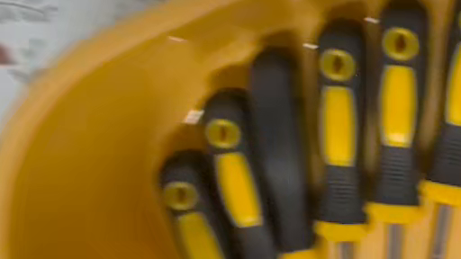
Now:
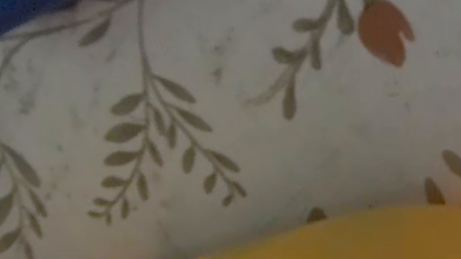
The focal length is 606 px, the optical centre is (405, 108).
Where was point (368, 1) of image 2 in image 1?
out of view
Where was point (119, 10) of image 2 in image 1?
out of view
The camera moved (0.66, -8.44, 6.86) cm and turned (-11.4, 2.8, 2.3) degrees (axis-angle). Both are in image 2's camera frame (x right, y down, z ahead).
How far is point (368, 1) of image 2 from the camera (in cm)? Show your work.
Match in image 1: out of view, so can't triangulate
Estimated depth ~ 9.7 cm
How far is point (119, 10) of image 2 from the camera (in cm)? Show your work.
Match in image 1: out of view, so can't triangulate
Estimated depth ~ 9.9 cm
